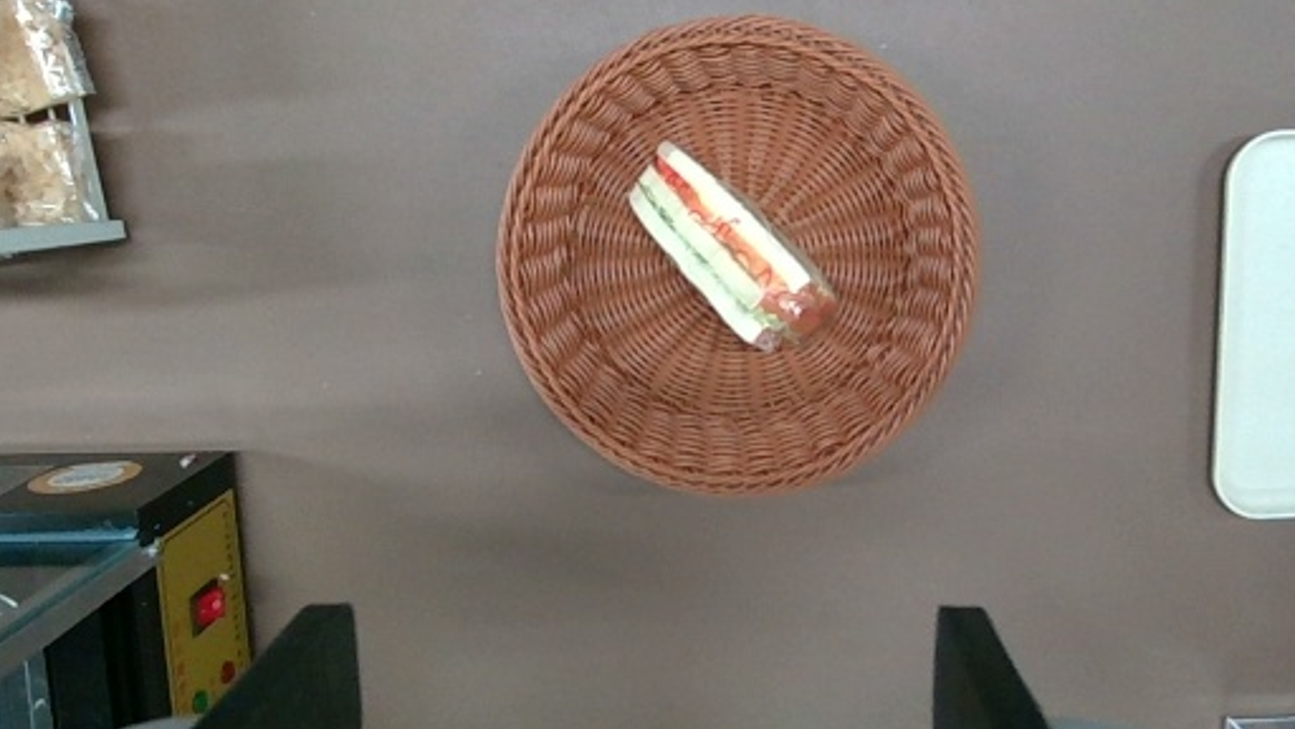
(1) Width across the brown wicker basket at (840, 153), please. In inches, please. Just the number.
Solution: 10.8
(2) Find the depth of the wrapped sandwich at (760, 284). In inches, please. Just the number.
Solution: 21.5
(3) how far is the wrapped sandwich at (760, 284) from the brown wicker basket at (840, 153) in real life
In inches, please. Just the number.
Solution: 4.4
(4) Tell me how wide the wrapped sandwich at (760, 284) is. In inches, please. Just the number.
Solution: 2.2
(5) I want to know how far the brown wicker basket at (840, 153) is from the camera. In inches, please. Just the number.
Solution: 23.7
